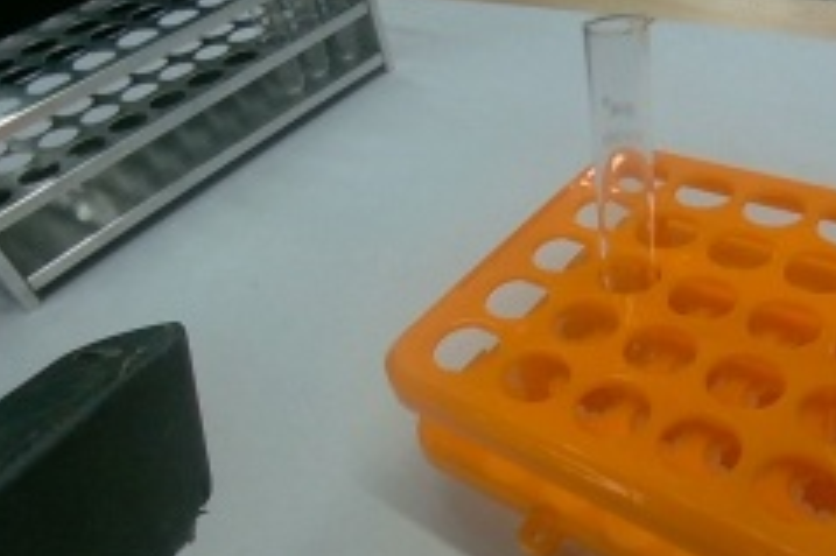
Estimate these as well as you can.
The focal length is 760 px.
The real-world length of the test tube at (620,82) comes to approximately 2.8 inches.
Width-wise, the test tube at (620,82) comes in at 0.6 inches.
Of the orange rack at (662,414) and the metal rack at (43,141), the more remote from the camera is the metal rack.
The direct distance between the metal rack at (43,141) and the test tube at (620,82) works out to 10.8 inches.
